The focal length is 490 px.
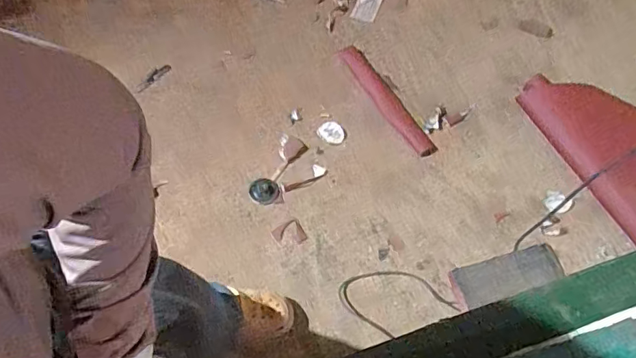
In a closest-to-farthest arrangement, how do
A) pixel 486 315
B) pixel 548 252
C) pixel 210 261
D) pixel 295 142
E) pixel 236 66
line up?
pixel 486 315, pixel 548 252, pixel 210 261, pixel 295 142, pixel 236 66

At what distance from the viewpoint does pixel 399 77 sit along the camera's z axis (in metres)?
1.736

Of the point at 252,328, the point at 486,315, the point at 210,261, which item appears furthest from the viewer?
the point at 210,261

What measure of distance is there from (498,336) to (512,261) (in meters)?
0.174

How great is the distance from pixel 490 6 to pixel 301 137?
1018mm

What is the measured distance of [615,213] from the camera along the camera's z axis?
1.406 m

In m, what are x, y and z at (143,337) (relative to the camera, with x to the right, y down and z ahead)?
(-0.139, 0.126, 0.388)

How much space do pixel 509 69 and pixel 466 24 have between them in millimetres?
270

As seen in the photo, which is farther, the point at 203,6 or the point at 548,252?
the point at 203,6

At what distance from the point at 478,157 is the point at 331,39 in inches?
27.36

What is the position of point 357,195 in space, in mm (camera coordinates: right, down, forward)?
(120, 50, 1481)

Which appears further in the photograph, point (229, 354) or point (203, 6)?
point (203, 6)

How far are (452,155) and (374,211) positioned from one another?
1.126 feet

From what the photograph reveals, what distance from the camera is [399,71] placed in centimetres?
174.5

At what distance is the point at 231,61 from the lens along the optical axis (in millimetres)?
1759

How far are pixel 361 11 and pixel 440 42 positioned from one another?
328 millimetres

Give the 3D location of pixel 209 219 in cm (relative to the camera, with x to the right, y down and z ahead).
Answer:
(-31.8, 11.9, 143.0)

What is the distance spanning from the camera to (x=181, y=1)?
1.866m

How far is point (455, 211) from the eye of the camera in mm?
1475

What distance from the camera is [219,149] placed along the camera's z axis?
1553mm

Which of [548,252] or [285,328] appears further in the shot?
[285,328]

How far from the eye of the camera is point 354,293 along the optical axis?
1.338 m

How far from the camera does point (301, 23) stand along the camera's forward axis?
1846 millimetres
